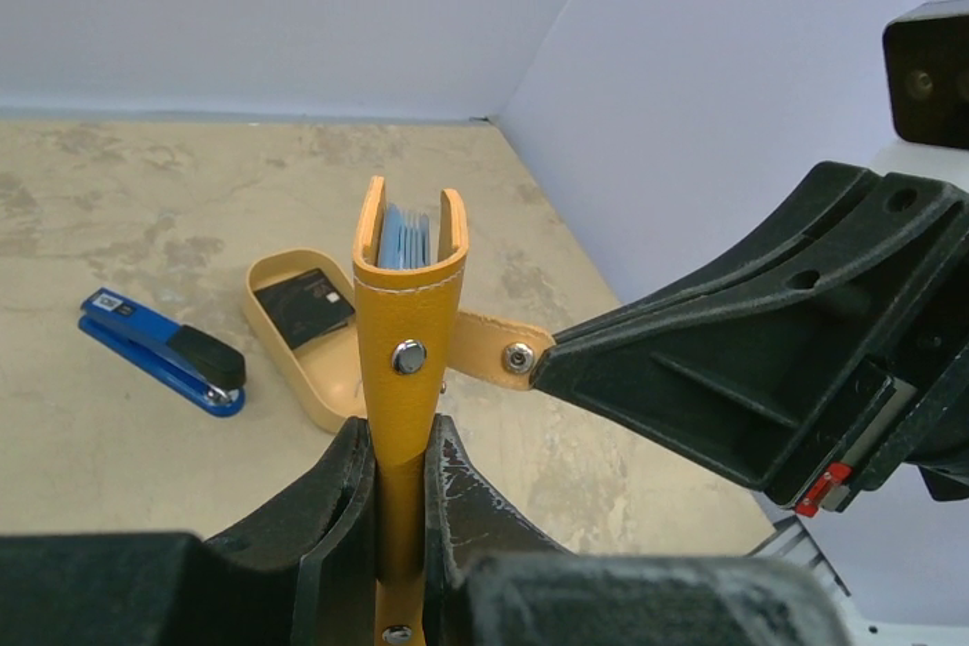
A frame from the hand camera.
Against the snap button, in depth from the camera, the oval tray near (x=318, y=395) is farther.
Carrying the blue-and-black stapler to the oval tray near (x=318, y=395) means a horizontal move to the right in the frame.
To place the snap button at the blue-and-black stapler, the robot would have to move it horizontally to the left in the image.
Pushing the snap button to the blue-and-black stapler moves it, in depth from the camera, farther
